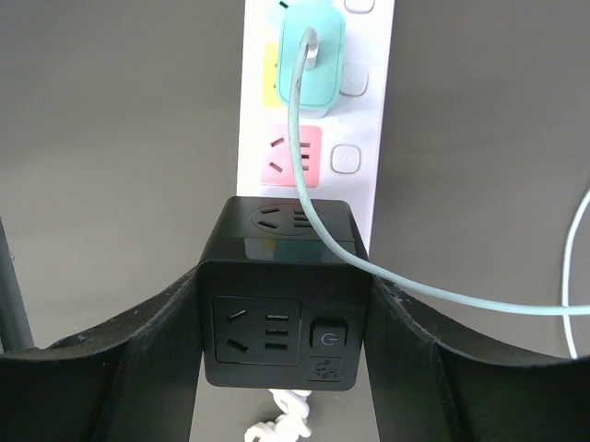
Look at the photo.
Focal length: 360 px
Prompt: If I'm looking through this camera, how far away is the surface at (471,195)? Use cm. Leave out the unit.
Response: 23.0

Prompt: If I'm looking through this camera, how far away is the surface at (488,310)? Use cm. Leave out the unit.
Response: 24.4

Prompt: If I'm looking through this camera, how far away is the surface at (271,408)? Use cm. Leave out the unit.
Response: 25.9

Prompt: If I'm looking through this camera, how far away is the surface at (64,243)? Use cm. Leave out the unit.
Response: 24.0

